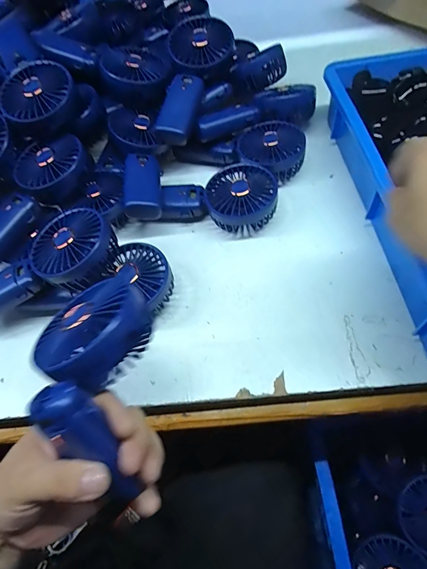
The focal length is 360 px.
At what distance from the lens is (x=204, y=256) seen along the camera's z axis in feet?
1.441

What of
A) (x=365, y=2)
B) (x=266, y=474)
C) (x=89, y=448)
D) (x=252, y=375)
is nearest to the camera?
(x=89, y=448)

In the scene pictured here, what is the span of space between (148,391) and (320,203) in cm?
31.5

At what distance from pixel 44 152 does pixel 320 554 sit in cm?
57.8

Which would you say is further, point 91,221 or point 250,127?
point 250,127

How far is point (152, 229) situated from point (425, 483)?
457 mm

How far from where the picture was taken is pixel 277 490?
1.523 feet

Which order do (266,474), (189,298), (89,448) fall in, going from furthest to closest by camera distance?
(266,474)
(189,298)
(89,448)

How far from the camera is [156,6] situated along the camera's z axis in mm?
696

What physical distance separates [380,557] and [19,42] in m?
0.862

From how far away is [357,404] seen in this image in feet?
1.180

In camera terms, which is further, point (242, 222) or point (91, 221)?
point (242, 222)

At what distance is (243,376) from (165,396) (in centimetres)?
8.0

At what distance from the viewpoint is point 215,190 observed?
17.45 inches

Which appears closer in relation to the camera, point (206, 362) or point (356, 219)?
point (206, 362)

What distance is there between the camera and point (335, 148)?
51.6 centimetres

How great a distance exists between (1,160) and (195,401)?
362 millimetres

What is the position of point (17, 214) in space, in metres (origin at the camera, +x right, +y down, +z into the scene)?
(-0.221, -0.078, 0.406)

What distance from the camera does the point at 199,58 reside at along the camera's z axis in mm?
478

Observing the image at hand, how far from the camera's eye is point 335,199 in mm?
472

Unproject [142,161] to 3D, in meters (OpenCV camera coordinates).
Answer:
(-0.089, -0.153, 0.451)

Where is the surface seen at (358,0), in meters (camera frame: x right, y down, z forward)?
(0.284, -0.556, 0.706)

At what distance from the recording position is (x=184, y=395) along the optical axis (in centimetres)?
35.8
